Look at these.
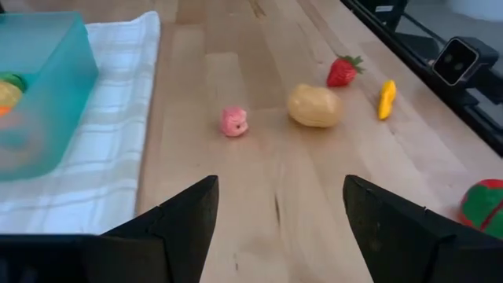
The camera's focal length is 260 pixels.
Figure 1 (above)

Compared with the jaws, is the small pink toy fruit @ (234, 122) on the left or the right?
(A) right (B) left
(B) left
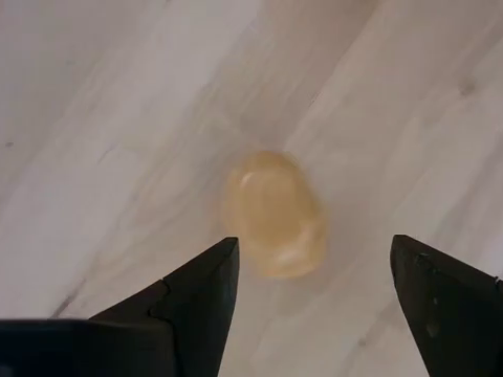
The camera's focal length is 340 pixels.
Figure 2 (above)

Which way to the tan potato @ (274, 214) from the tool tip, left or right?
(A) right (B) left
(B) left
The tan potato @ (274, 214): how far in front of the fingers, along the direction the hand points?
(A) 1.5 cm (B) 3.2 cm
(B) 3.2 cm
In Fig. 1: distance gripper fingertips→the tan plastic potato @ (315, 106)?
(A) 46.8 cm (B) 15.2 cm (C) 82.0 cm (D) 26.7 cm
(B) 15.2 cm
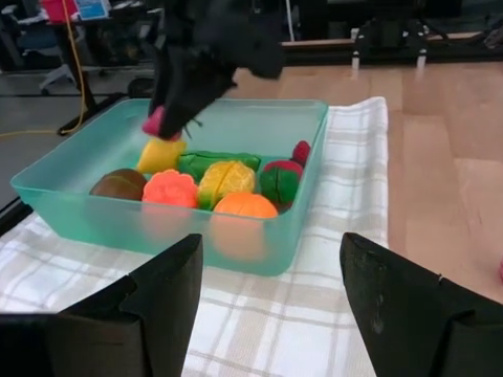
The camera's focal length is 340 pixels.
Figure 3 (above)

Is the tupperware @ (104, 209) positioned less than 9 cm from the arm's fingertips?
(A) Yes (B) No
(B) No
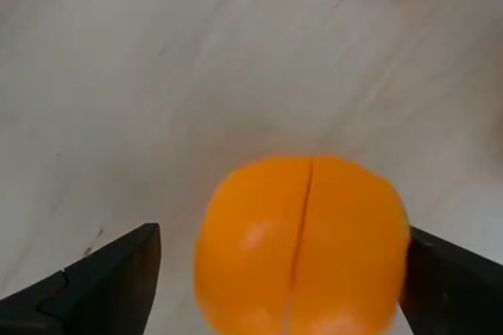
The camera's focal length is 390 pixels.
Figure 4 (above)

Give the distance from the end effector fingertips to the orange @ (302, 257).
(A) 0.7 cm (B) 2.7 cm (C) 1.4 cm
(B) 2.7 cm
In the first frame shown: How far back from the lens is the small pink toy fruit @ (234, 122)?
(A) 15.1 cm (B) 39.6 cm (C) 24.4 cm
(C) 24.4 cm
